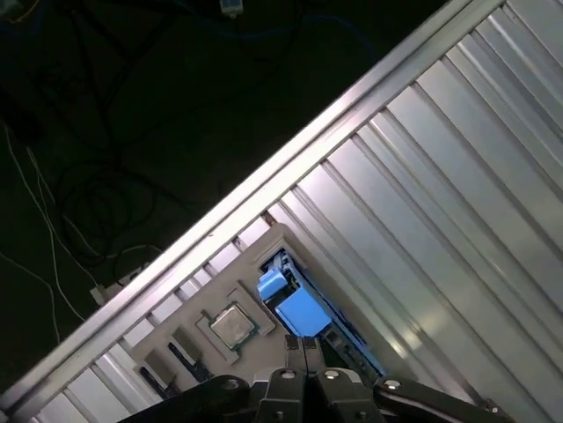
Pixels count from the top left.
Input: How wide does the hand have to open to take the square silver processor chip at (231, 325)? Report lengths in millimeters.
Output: 35 mm
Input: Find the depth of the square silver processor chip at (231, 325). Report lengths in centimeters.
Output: 33.6 cm
